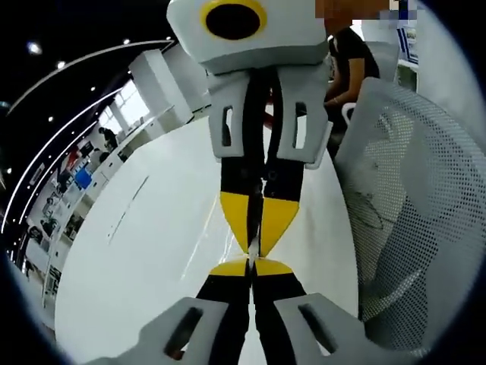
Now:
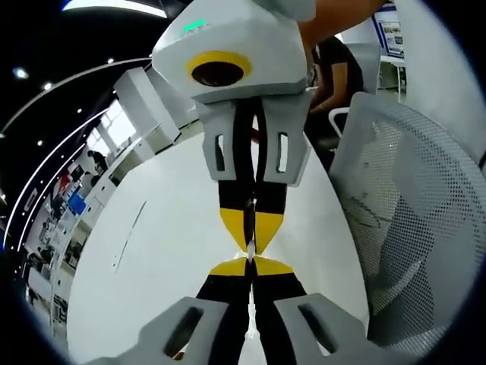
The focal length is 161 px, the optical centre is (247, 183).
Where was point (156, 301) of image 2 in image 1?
[142, 273]
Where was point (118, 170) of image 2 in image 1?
[128, 148]
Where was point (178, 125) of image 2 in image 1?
[192, 109]
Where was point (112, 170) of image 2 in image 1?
[121, 148]
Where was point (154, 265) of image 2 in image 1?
[146, 237]
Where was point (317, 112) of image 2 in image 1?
[332, 105]
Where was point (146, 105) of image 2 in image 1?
[162, 86]
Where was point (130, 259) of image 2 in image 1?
[125, 230]
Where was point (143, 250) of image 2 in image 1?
[139, 222]
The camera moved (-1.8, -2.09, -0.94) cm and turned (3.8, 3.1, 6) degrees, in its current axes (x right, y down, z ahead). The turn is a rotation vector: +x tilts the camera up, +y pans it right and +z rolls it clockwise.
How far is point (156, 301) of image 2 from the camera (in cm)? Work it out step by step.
In image 1: (142, 273)
Lens distortion: too large to triangulate
Depth ≈ 21.4 cm
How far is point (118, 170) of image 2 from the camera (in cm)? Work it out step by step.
In image 1: (128, 148)
Lens distortion: too large to triangulate
Depth ≈ 246.0 cm
